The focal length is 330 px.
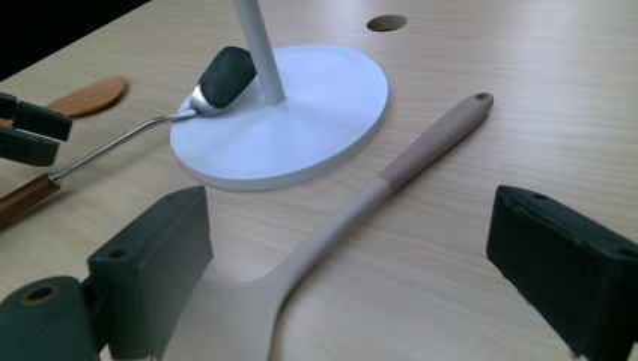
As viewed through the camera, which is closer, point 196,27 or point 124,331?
point 124,331

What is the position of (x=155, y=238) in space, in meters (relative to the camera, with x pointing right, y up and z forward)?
(-0.034, -0.012, 0.069)

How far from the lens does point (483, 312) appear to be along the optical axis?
0.526 feet

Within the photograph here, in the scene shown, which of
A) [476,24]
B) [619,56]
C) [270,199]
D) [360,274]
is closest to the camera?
[360,274]

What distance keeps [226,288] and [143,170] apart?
0.509 feet

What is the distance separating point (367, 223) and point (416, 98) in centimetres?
14.0

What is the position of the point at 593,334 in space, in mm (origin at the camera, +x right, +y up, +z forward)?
(55, -31, 65)

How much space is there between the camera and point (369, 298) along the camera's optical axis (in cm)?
17.5

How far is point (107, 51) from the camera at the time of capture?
1.714 ft

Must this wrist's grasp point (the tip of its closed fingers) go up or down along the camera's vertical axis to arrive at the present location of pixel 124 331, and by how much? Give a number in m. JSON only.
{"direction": "down", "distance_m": 0.024}

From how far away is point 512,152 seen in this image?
0.227 meters

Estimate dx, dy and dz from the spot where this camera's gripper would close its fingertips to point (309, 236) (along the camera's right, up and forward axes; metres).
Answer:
(-0.014, -0.028, 0.082)

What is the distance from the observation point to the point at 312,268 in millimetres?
194

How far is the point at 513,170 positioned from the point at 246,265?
185 mm

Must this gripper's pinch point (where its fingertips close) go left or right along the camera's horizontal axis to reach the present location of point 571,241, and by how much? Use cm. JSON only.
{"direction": "right", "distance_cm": 4.4}

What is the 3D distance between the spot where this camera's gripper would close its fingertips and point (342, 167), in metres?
0.136

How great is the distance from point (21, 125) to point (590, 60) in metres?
0.492

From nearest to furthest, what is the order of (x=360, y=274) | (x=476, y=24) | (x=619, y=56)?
(x=360, y=274) < (x=619, y=56) < (x=476, y=24)

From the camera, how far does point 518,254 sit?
8.4 cm

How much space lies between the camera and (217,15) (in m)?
0.538

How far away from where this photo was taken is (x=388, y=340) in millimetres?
159

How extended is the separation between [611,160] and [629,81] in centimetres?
9.6

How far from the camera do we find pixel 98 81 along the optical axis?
43.2cm

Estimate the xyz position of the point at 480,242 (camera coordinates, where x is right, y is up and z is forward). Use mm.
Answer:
(93, -36, 185)

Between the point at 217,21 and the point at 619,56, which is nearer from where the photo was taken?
the point at 619,56

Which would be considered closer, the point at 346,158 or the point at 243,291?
the point at 243,291
